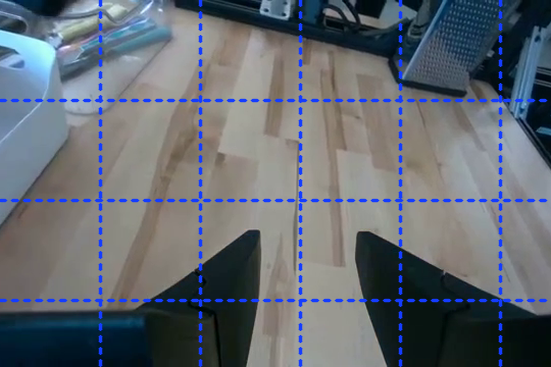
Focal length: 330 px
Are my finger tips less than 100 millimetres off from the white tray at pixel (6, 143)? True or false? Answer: false
